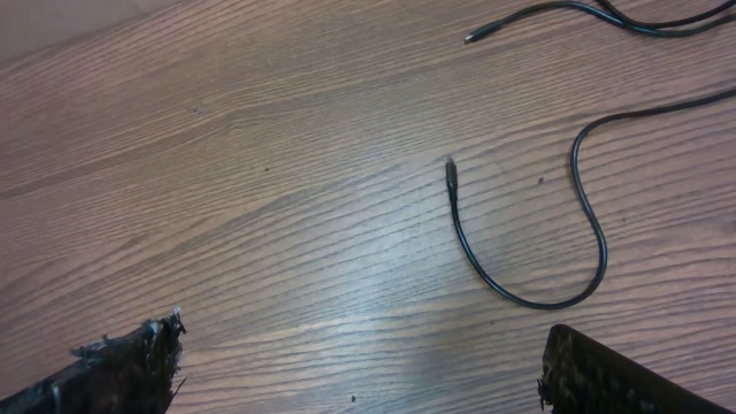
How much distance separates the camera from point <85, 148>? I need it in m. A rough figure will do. 0.40 metres.
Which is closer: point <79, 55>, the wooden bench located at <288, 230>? The wooden bench located at <288, 230>.
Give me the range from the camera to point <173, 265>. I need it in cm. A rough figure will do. 36 centimetres.
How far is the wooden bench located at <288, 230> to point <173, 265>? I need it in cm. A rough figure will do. 12 centimetres.
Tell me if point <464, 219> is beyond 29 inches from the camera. No.
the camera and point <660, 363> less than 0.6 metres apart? Yes.
